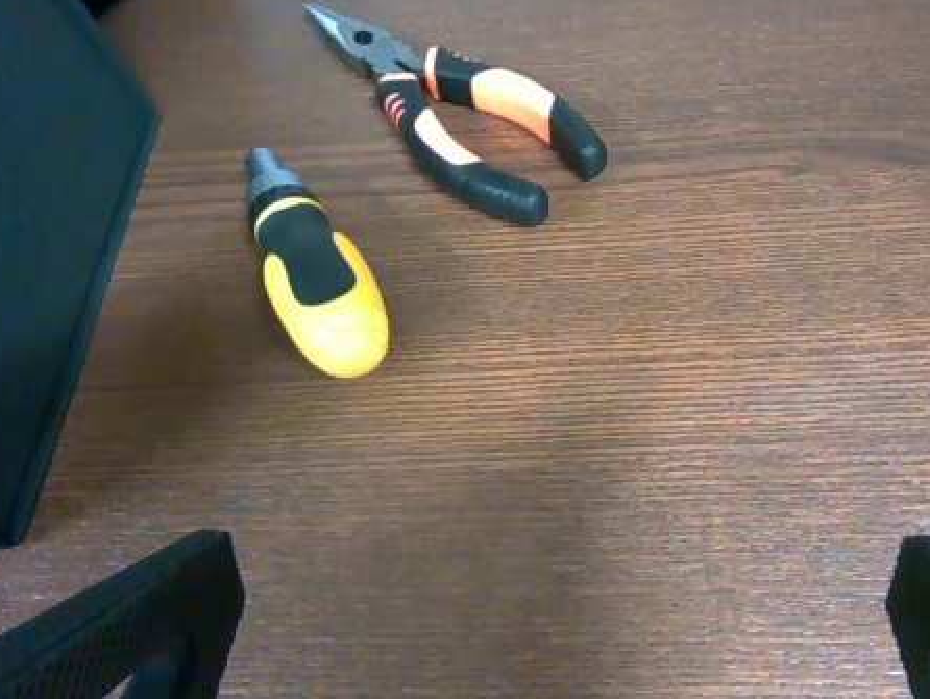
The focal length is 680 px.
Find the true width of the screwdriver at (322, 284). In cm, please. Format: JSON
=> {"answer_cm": 2.8}
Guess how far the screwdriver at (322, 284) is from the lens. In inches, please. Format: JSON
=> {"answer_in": 7.7}
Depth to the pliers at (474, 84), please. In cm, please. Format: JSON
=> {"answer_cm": 26.0}
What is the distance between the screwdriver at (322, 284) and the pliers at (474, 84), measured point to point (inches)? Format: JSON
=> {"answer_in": 4.3}
